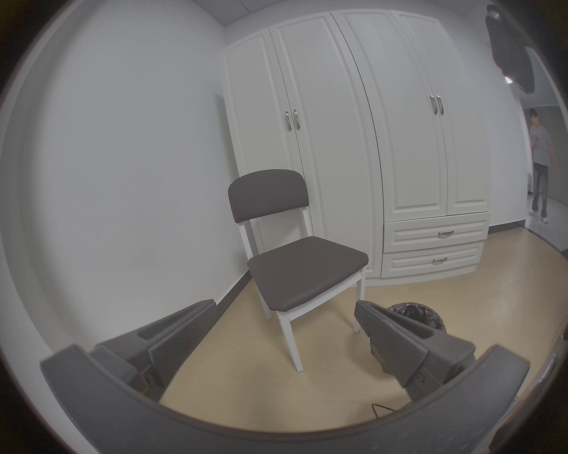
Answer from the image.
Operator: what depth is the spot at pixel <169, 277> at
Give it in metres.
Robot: 0.621 metres
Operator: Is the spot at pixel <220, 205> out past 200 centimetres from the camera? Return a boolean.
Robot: False
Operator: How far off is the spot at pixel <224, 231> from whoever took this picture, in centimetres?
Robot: 105.4 centimetres
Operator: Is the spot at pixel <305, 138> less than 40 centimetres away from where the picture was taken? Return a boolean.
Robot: False
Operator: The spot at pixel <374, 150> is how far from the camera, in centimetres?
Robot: 63.9 centimetres
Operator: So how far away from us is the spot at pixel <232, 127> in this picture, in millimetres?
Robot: 813 millimetres
